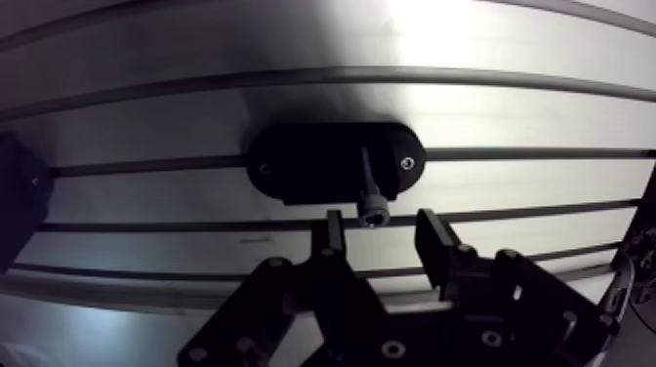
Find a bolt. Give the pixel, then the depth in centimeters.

(371, 206), 18 cm

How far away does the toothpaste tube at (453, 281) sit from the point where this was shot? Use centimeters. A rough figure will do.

no toothpaste tube in this image

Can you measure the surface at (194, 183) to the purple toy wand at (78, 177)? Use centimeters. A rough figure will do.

purple toy wand not found

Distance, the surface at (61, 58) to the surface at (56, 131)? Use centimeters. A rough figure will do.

5 cm

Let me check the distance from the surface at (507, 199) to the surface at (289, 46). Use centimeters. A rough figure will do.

18 cm

